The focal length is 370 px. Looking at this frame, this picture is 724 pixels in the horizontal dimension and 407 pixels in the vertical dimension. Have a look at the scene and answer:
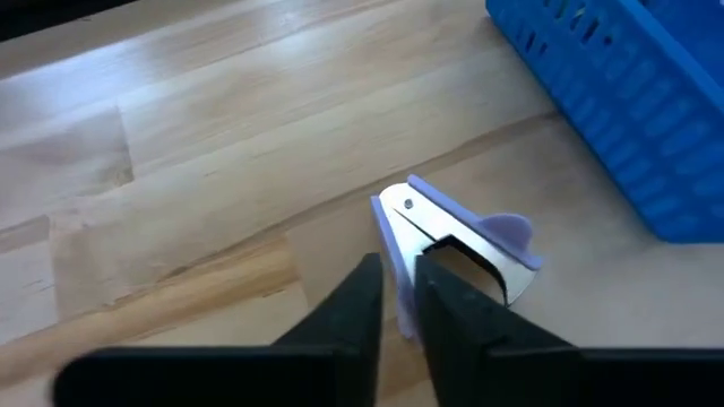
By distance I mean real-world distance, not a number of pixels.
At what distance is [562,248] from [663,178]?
40 millimetres

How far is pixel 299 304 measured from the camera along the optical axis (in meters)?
0.136

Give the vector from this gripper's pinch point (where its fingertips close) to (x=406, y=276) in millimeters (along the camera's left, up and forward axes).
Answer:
(-3, -3, 8)

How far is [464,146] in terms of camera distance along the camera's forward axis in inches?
6.23

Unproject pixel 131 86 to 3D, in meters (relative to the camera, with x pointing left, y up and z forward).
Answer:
(0.112, 0.058, 0.175)

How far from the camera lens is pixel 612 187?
0.149 m

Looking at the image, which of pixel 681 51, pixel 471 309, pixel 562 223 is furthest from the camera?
pixel 562 223

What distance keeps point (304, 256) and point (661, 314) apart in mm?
133

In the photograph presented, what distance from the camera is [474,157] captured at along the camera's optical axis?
15.6cm

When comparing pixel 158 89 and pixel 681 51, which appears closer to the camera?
pixel 681 51

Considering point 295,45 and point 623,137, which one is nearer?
point 623,137

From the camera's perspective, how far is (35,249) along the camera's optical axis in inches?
5.77

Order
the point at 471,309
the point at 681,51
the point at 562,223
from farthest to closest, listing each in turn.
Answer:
the point at 562,223
the point at 681,51
the point at 471,309

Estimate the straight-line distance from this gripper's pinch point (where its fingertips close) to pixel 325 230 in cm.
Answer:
4.6

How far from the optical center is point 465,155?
0.157 m

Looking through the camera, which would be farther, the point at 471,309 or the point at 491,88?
the point at 491,88

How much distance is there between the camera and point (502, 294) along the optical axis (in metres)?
0.116

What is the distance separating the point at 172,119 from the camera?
0.547 feet

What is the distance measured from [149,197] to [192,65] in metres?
0.071

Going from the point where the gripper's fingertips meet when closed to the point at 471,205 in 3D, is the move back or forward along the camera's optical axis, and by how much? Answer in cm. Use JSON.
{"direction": "forward", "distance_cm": 3.9}

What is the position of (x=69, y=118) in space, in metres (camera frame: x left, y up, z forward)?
(0.138, 0.042, 0.169)

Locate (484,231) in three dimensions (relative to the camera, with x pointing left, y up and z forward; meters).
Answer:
(-0.039, -0.008, 0.119)

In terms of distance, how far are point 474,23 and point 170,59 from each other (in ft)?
0.508

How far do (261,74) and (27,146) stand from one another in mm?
110

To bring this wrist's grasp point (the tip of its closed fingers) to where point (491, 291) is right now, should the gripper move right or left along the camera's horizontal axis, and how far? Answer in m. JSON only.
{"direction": "right", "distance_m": 0.031}

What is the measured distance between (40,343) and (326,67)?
16.1 centimetres

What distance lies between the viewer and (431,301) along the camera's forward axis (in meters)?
0.084
